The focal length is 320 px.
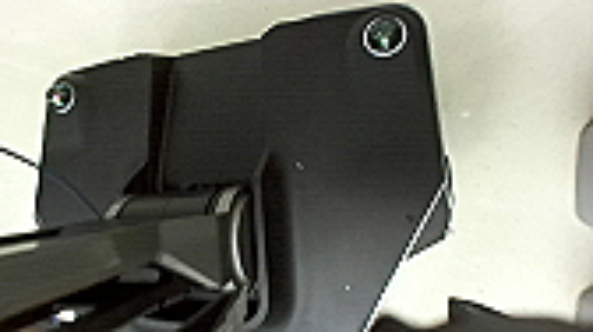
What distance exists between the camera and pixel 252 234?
1.225ft

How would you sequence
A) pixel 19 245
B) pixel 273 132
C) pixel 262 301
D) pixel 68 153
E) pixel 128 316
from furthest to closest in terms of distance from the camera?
pixel 68 153 > pixel 273 132 > pixel 262 301 > pixel 128 316 > pixel 19 245

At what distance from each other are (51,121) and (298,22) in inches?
17.90

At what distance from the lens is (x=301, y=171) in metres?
0.410

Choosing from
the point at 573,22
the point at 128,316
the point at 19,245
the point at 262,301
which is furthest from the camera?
the point at 573,22

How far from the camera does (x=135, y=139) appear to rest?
0.495 metres

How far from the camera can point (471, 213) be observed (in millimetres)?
634

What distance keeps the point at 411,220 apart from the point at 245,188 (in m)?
0.201

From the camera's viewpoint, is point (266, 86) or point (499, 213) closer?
point (266, 86)

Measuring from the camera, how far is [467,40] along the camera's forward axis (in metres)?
0.647

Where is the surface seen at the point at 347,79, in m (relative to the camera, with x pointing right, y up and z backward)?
(0.068, 0.113, -0.416)

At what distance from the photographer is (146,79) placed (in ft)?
1.674

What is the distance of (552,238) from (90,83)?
885 mm

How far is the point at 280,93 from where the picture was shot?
1.423 ft

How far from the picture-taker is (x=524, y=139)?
0.620 metres

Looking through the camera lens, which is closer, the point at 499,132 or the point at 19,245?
the point at 19,245

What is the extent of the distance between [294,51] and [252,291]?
31.5cm

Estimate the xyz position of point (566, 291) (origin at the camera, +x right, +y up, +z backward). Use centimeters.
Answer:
(51.0, -23.7, -59.9)

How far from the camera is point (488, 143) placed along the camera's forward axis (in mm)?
632

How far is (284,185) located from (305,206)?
0.126 ft

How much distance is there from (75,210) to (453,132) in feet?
2.292

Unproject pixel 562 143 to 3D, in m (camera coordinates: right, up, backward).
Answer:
(0.511, 0.044, -0.609)

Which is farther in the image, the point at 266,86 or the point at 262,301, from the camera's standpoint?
the point at 266,86
